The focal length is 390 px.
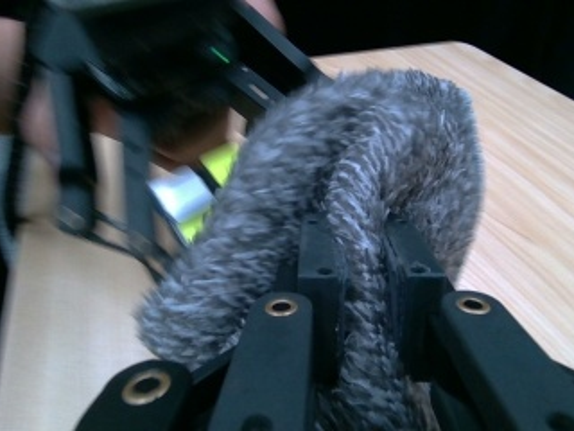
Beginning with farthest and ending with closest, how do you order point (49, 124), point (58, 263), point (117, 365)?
point (58, 263)
point (117, 365)
point (49, 124)

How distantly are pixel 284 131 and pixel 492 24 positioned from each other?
54.72 inches

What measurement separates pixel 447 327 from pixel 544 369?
1.6 centimetres

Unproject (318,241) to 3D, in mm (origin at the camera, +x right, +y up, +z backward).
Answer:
(7, -6, -88)

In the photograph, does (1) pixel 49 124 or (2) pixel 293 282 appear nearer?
(2) pixel 293 282

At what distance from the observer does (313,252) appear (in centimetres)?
8.4

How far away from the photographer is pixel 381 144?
96 millimetres

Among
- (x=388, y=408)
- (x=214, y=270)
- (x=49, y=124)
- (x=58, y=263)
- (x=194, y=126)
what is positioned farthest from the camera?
(x=58, y=263)

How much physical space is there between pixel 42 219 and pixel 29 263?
43mm

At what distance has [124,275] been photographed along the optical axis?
0.876 ft

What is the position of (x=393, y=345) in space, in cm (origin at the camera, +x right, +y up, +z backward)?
(2.2, -2.7, -8.0)

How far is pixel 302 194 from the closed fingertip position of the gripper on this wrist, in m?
0.022

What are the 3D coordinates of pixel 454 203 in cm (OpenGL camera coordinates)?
(4.9, 0.3, -11.0)

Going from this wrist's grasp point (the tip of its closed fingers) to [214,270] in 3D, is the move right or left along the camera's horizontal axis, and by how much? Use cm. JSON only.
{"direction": "left", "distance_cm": 3.7}

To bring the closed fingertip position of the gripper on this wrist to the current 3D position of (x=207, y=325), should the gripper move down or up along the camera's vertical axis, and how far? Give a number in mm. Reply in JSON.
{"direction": "down", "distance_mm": 20}

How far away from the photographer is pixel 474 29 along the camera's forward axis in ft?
3.897

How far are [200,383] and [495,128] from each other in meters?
0.438

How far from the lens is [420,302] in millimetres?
75

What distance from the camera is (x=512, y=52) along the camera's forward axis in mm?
1226

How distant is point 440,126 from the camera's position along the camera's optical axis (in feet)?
0.346

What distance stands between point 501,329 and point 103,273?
0.852ft

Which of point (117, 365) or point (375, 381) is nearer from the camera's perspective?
point (375, 381)

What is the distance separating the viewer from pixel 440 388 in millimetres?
69

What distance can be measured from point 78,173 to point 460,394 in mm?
125

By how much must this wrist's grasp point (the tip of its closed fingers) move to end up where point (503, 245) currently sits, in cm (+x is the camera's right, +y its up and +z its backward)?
(14.6, -1.6, -17.3)

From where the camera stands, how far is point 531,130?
407 millimetres

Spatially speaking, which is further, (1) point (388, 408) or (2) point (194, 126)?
(2) point (194, 126)
